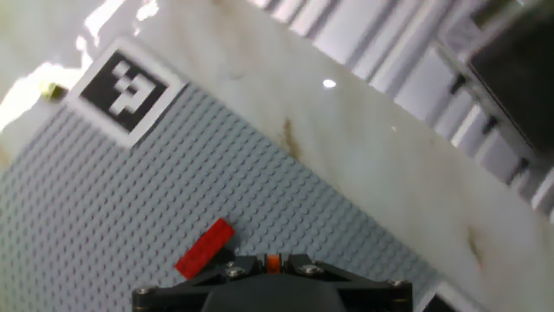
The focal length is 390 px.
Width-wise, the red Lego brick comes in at 16 millimeters.
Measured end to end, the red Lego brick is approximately 49 millimeters.
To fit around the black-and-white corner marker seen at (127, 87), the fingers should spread 61 millimeters.
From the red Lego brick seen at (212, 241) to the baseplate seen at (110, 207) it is 80 millimeters.
